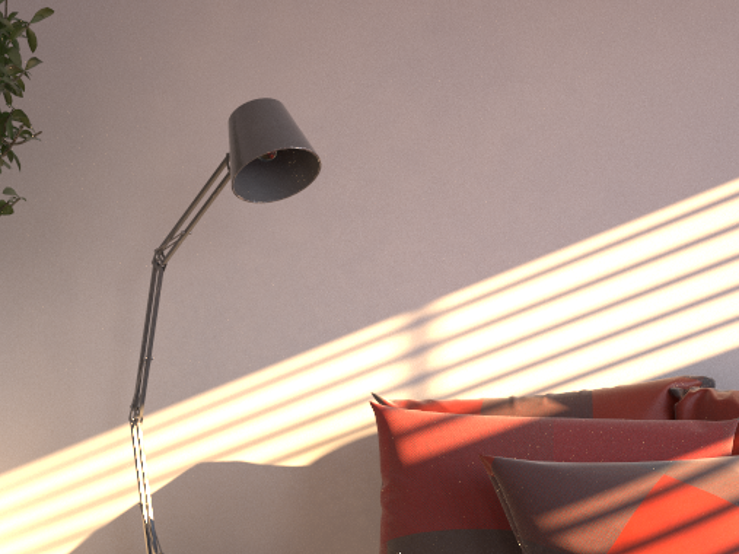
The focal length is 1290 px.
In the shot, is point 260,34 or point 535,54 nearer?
point 535,54

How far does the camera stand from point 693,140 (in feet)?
10.0

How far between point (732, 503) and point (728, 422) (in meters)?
0.33

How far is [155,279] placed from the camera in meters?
3.16

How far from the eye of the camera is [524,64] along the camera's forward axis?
10.5 feet

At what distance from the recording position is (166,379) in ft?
11.3

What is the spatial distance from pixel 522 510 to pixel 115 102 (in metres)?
1.76

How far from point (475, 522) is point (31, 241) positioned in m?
1.70

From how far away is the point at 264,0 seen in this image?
3.40 m

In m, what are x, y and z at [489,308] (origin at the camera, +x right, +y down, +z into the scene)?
(0.29, 0.08, 3.18)

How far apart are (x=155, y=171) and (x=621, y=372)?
1.33 m

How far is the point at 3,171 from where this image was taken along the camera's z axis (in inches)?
142

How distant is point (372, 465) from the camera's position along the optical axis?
3.25 metres

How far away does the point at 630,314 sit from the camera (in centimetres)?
308

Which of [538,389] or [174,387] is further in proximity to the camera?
[174,387]

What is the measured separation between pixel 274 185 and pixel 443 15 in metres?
0.74

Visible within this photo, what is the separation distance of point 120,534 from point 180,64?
1.27 meters

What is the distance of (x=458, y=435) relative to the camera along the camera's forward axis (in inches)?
103

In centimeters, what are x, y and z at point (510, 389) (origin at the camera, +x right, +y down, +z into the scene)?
(34, 28, 316)

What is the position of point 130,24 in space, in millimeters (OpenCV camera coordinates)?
(-642, -674, 3510)

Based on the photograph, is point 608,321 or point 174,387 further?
point 174,387
